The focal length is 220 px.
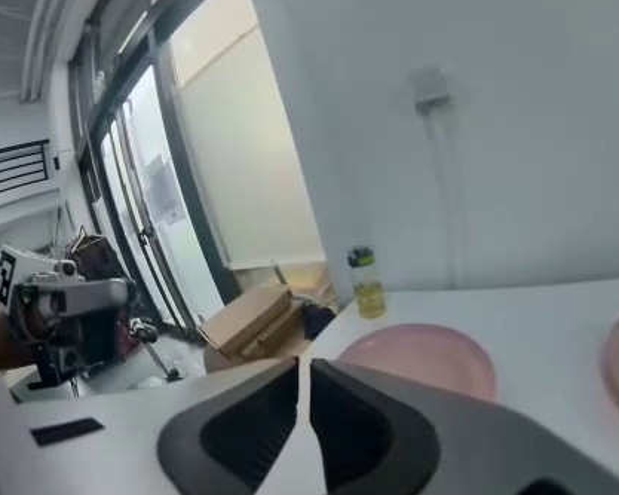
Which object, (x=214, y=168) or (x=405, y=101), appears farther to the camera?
(x=214, y=168)

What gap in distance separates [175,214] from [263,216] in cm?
79.8

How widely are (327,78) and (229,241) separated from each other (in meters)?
1.08

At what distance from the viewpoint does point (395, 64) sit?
0.43m

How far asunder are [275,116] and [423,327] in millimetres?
1004

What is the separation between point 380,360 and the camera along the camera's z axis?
1.256ft

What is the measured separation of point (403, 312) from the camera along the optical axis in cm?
50.5

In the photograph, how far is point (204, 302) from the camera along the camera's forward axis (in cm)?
169.5

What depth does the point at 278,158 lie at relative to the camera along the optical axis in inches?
39.44

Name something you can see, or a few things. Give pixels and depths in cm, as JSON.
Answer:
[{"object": "large pink plate", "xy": [417, 358], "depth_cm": 35.8}, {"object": "yellow-filled bottle", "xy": [364, 281], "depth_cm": 49.7}]

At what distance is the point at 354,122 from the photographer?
523 mm

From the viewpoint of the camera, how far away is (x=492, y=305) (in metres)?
0.41

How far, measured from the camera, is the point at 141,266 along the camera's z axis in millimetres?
2070

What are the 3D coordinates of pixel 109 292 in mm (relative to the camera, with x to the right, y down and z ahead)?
(-189, 43, 167)

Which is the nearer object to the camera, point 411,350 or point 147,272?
point 411,350

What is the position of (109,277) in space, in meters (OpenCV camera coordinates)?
(-2.130, 0.323, 1.898)

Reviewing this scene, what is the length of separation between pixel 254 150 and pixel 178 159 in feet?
1.94

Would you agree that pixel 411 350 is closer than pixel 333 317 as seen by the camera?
Yes
